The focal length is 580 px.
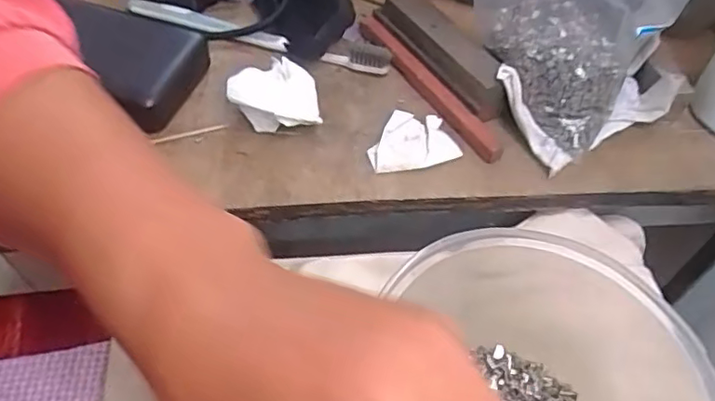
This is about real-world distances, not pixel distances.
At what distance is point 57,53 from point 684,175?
34.3cm

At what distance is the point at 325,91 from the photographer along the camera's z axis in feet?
1.261

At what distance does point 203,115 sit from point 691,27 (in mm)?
368

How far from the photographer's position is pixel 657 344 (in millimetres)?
293

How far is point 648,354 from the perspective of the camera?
29.8 cm

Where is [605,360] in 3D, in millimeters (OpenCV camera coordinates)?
(138, 89, 314)

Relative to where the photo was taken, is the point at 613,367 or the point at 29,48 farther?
the point at 613,367

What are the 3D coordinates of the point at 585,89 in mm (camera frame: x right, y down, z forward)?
(136, -66, 339)

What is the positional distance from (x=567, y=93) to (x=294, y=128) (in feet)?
0.542

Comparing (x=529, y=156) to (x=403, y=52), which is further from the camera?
(x=403, y=52)

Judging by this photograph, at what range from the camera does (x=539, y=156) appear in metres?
0.349

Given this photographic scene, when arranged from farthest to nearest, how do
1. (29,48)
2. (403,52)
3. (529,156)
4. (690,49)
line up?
1. (690,49)
2. (403,52)
3. (529,156)
4. (29,48)

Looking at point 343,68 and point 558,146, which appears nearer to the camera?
point 558,146

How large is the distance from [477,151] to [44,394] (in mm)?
260

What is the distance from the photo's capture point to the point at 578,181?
1.135ft

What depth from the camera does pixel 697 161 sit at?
0.362m

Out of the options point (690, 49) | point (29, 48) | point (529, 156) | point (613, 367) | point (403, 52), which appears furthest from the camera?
point (690, 49)

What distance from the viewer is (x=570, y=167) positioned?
0.352 meters

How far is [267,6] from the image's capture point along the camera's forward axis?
0.435m

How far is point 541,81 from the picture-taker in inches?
13.50

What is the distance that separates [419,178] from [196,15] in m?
0.198

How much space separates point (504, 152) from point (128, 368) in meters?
0.238

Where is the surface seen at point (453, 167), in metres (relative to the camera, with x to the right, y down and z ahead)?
(0.057, -0.020, 0.343)
